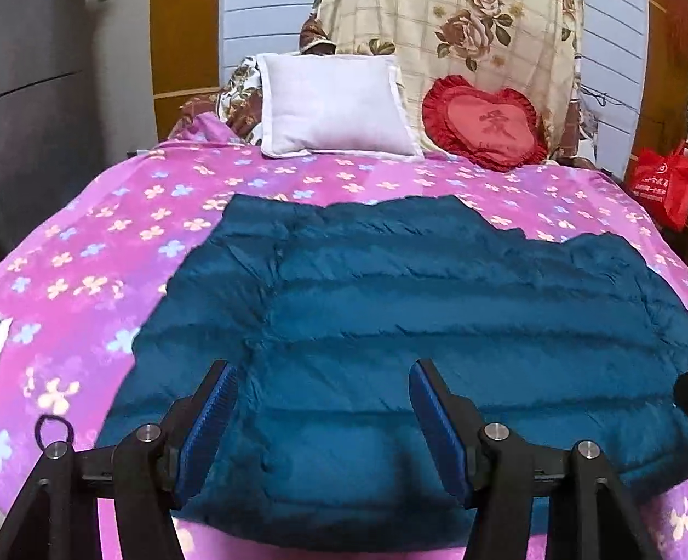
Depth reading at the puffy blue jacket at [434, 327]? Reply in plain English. Somewhere near 8.4 inches.
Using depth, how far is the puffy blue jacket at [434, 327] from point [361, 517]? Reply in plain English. Estimated: 4.9 inches.
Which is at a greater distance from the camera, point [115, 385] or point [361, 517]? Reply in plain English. I think point [115, 385].
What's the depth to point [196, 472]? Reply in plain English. It's roughly 2.7 inches from the lens.
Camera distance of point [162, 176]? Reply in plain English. 23.5 inches.
